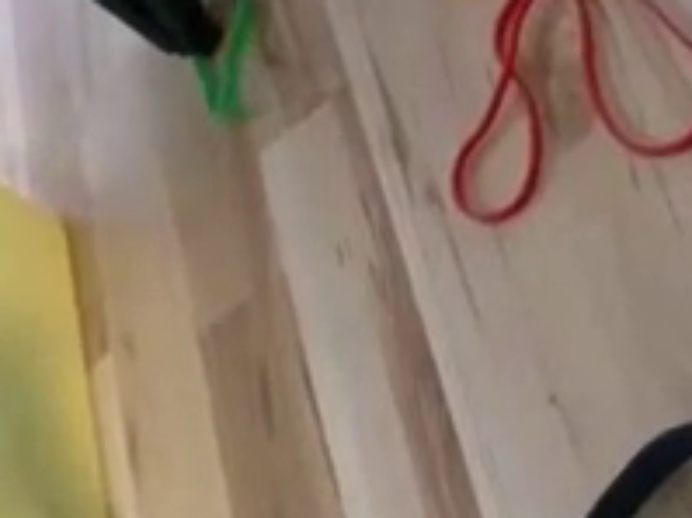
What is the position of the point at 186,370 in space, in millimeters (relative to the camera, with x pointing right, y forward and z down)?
(-54, 381, 38)

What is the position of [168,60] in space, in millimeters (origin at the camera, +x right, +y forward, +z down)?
(-67, 447, -74)

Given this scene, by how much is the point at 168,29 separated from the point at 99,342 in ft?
0.377

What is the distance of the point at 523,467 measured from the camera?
278mm

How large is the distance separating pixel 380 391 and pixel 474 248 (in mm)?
48

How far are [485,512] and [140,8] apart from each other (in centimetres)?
21.6

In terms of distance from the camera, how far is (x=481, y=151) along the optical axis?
323 millimetres

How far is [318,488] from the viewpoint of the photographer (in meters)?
0.323

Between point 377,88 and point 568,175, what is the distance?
84 mm

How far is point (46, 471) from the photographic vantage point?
38.0cm

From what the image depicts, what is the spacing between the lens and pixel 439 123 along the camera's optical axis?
0.339 meters

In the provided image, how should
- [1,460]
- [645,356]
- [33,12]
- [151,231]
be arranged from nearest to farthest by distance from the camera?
[645,356] → [1,460] → [151,231] → [33,12]

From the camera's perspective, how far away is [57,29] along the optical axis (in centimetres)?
51.3

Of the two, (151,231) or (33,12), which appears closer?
(151,231)

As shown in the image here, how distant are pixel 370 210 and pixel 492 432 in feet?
0.290

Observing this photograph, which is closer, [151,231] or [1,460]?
[1,460]

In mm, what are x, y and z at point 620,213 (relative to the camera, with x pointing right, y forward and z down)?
(69, 285, -11)

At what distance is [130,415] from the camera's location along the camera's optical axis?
39.5 centimetres

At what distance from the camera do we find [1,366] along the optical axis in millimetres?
390

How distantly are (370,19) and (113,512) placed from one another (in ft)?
0.614

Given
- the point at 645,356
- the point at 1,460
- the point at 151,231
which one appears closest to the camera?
the point at 645,356

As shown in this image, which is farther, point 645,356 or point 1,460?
point 1,460

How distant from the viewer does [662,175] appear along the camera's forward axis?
0.281 meters
